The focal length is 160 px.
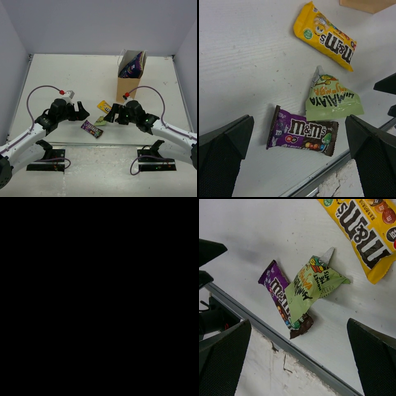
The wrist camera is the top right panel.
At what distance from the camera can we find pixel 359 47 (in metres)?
0.34

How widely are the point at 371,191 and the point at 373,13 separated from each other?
383 mm

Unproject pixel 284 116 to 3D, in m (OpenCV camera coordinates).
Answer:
(-0.019, 0.026, 0.233)

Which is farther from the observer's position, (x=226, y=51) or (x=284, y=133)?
(x=284, y=133)

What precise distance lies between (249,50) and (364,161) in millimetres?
195

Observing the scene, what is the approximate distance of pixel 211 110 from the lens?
20.2cm

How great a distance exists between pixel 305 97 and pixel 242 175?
14.9cm

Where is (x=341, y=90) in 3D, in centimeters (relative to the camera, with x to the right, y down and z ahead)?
(7.0, -1.3, 25.1)

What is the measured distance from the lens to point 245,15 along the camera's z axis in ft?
0.72

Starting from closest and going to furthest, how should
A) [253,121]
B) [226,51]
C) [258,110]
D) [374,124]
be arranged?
[253,121] → [226,51] → [258,110] → [374,124]

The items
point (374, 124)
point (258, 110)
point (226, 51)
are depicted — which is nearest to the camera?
point (226, 51)

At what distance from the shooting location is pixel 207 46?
19.9 cm

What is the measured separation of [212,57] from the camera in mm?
201

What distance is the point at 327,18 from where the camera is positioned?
0.952 feet

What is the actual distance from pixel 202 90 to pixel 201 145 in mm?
140

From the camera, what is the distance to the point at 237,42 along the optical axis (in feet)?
0.71

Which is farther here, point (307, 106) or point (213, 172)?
point (307, 106)

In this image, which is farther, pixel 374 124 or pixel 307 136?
pixel 374 124

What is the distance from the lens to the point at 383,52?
1.248 feet

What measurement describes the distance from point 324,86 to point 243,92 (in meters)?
0.12

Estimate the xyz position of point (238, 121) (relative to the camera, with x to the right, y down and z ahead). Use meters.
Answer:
(-0.046, 0.018, 0.128)

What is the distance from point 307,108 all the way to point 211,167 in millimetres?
185

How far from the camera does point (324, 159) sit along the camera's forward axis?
0.964 feet
